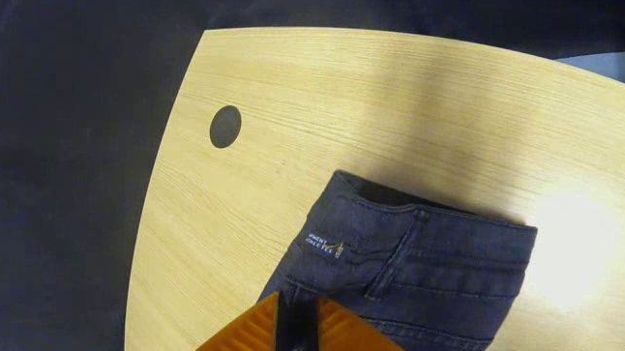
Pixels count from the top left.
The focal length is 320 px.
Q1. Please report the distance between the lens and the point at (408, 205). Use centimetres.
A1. 21.3 cm

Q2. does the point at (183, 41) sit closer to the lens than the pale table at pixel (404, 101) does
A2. No

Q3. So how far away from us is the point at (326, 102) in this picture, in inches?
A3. 11.5 in

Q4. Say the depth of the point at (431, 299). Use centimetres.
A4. 18.3 cm

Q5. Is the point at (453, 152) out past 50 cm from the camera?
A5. No

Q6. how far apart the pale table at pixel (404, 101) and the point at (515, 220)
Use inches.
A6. 5.5 in

